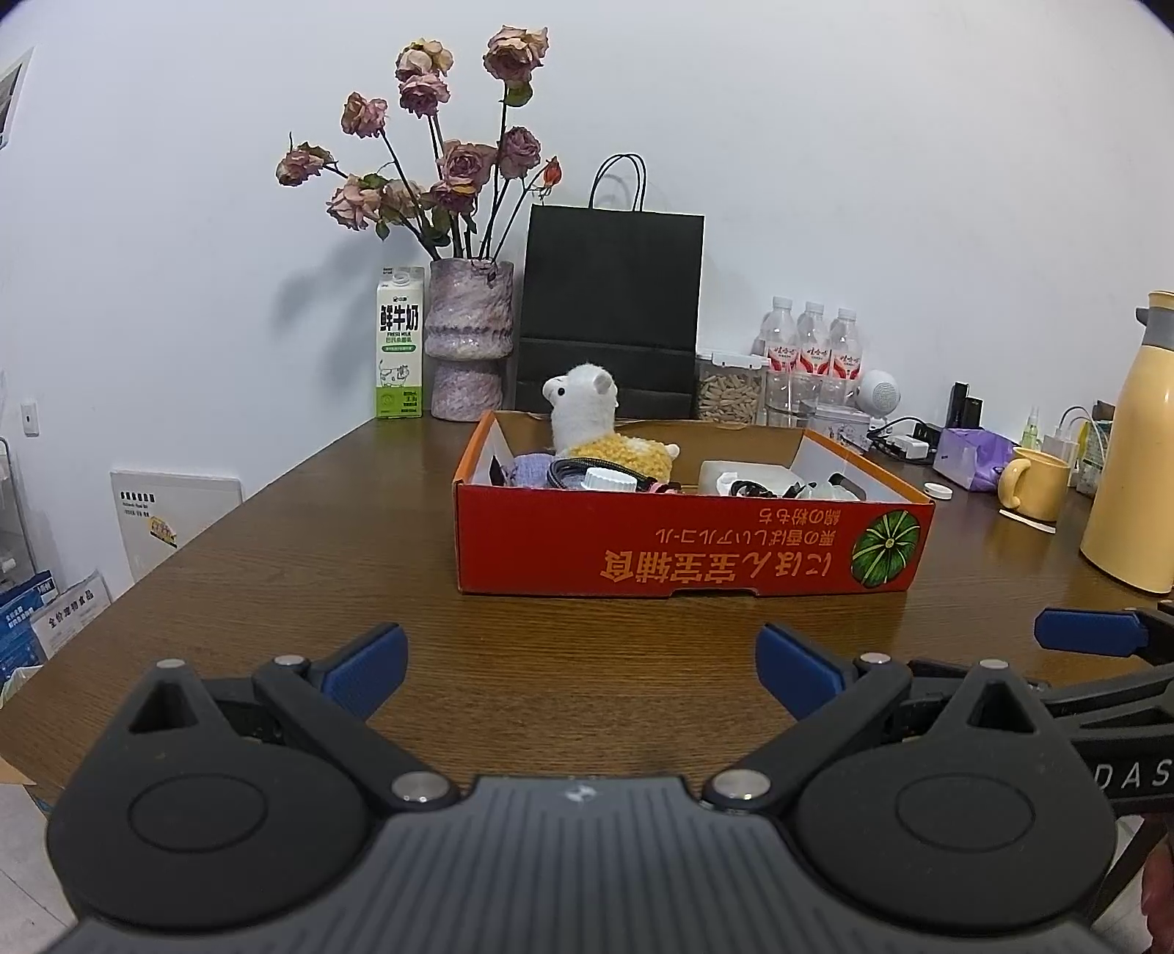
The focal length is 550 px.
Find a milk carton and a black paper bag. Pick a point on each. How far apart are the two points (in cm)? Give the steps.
Milk carton: at (400, 346), depth ≈ 78.1 cm
Black paper bag: at (613, 309), depth ≈ 75.4 cm
Offset across the image ≈ 32.2 cm
Depth offset = 78.1 - 75.4 = 2.7 cm
Total distance = √(offset across the image² + depth offset²) = √(32.2² + 2.7²) = 32.3 cm
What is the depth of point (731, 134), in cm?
75.3
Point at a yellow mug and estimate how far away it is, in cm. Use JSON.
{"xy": [1039, 485], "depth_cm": 52.9}
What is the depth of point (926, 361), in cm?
86.9
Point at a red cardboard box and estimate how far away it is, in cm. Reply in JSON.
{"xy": [690, 544], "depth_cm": 32.7}
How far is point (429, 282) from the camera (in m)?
0.789
